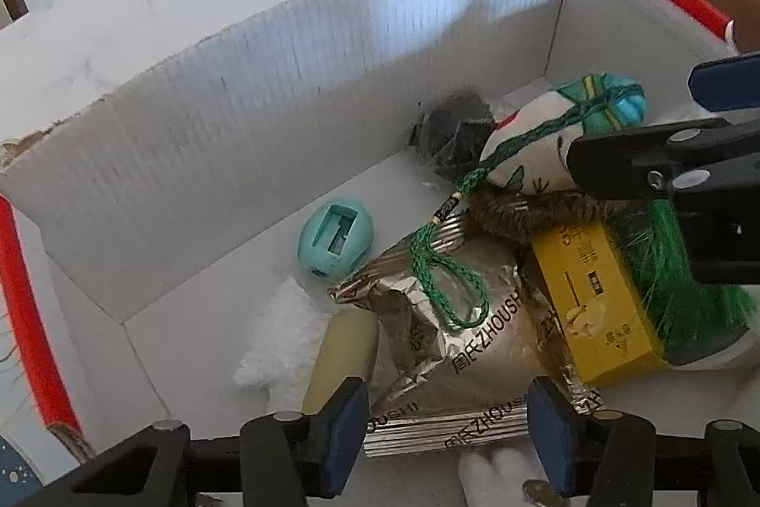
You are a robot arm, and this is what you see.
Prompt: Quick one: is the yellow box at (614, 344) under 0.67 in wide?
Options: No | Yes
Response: No

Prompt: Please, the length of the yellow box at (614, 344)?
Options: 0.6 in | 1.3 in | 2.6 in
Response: 2.6 in

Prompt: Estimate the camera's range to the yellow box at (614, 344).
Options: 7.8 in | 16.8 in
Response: 7.8 in

